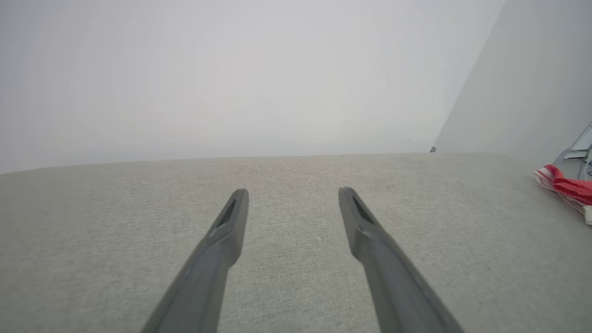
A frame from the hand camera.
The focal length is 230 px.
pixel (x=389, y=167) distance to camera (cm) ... 34
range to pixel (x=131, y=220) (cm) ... 22
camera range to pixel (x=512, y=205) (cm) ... 30
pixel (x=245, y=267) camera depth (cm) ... 19
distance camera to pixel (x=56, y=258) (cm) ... 18
